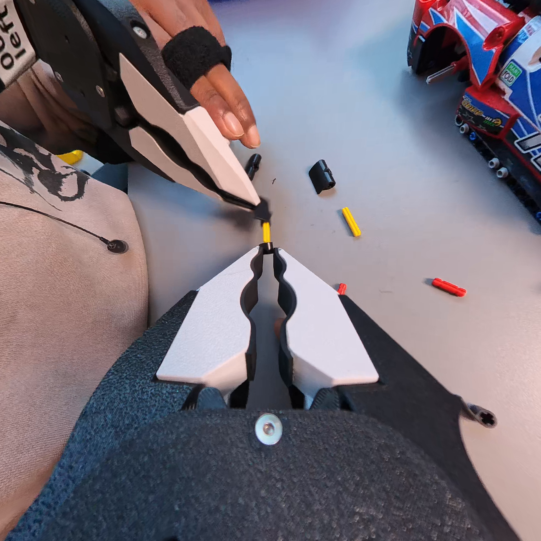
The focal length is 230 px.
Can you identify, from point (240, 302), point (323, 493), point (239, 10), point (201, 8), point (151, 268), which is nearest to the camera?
point (323, 493)

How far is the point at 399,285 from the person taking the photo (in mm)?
138

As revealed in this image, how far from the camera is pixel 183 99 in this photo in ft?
0.400

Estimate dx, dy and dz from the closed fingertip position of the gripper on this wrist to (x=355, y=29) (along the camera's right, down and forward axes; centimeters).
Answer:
(8.2, -21.9, 6.7)

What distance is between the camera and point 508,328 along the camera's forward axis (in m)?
0.115

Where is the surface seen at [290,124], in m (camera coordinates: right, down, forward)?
(0.018, -0.135, 0.210)

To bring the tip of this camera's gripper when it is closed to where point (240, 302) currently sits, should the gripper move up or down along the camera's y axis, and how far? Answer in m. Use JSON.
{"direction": "down", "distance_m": 0.027}

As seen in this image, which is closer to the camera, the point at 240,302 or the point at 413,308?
the point at 240,302

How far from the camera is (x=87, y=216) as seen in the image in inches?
8.26

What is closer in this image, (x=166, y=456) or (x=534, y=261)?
(x=166, y=456)

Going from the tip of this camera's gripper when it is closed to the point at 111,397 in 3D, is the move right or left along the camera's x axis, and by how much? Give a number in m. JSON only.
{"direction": "left", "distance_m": 0.041}

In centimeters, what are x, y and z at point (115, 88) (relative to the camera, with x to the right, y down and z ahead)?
(-9.5, -11.1, 13.9)

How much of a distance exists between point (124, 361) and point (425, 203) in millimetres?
180

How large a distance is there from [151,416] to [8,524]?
14.6cm

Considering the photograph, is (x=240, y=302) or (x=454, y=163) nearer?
(x=240, y=302)

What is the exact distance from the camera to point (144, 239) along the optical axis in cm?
22.9

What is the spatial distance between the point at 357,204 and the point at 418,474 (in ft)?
0.499

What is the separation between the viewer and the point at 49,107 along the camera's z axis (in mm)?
265

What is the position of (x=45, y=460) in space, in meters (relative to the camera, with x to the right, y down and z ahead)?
(-0.118, 0.099, 0.119)

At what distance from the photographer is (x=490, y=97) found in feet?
0.427

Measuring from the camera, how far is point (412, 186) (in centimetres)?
15.4

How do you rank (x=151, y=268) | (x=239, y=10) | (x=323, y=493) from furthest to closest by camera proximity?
(x=239, y=10) → (x=151, y=268) → (x=323, y=493)

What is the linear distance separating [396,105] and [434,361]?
0.187 m

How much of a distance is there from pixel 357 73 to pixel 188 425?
0.276m

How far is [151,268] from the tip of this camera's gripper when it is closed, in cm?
12.7

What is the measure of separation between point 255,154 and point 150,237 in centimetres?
13.0

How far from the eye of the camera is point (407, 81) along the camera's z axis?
0.595 ft
